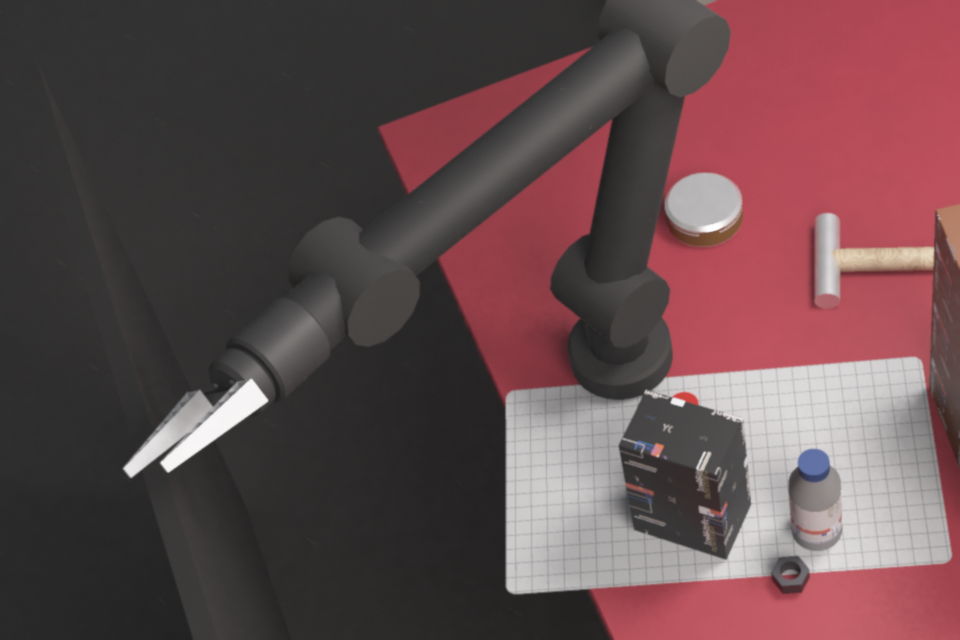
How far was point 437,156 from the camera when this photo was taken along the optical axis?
237.8cm

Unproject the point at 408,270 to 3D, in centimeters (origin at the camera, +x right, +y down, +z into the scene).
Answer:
(-6.5, -4.5, 182.4)

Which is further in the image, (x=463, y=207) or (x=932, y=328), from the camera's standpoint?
(x=932, y=328)

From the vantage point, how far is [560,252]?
2263 mm

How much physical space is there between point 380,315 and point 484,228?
487 mm

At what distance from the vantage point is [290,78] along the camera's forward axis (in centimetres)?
342.1

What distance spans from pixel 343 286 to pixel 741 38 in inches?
31.81

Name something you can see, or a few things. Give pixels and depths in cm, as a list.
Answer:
- nut (786, 566): 197.2 cm
- bottle (815, 501): 191.6 cm

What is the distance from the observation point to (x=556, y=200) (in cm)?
230.9

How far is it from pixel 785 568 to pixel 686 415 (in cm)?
19.2

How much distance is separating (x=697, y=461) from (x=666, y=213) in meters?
0.430

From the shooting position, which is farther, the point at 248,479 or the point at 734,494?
the point at 248,479

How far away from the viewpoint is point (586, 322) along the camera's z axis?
6.758 ft

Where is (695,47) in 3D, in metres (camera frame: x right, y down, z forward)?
(0.196, -0.248, 1.836)

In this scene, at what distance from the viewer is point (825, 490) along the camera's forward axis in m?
1.912

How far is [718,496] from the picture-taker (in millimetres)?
1901

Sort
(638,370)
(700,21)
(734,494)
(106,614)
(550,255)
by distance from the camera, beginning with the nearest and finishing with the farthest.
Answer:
(700,21) → (734,494) → (638,370) → (550,255) → (106,614)

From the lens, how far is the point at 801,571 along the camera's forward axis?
195.6 centimetres
